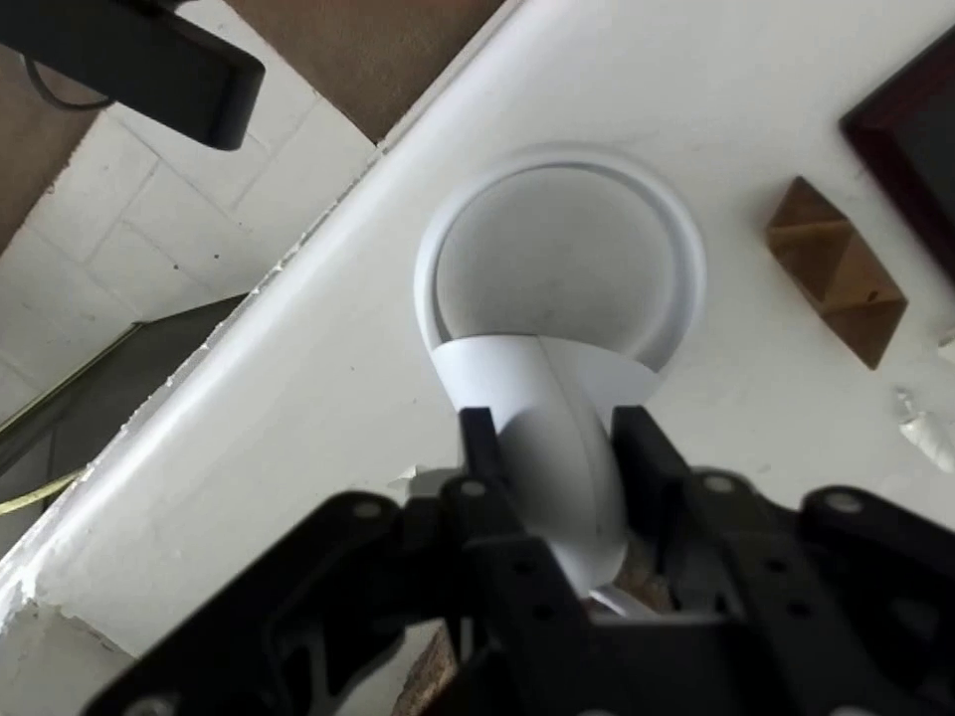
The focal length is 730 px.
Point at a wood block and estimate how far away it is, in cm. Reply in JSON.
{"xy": [845, 268], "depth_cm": 23.0}
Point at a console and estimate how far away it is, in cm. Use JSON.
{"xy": [550, 372], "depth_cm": 18.7}
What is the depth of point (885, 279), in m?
0.231
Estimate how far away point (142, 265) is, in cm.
161.8
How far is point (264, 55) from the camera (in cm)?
140.9
